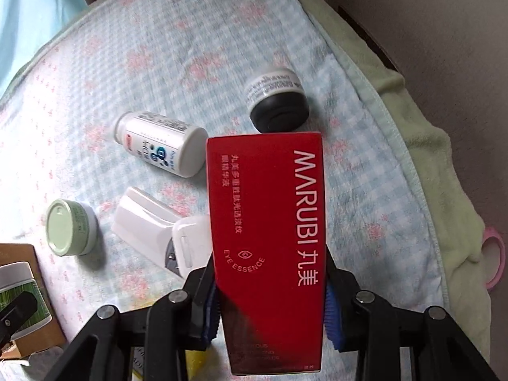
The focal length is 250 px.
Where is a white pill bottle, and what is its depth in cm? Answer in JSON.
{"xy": [174, 145], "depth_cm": 24.5}
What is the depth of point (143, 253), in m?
0.267
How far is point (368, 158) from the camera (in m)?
0.252
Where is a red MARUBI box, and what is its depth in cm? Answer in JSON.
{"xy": [265, 183], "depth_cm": 8.4}
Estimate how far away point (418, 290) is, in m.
0.221
